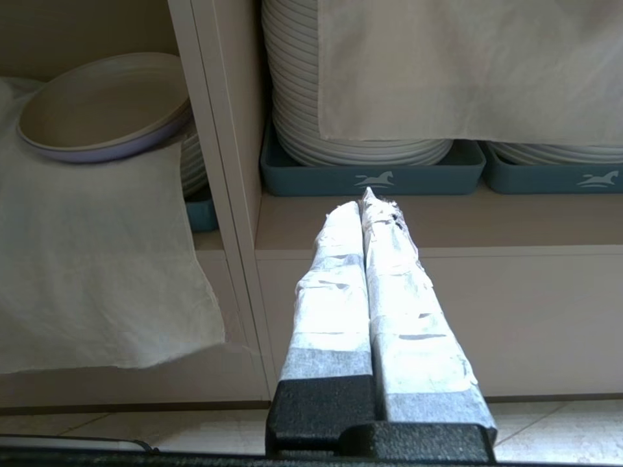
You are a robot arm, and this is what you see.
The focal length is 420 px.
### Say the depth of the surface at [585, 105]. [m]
about 0.404 meters

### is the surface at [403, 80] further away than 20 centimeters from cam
yes

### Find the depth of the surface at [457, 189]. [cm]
about 47.7 centimeters

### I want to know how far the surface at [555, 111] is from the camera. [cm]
about 41.0 centimeters

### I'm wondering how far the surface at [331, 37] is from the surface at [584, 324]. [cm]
about 47.1 centimeters

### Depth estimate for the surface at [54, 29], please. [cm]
about 61.7 centimeters

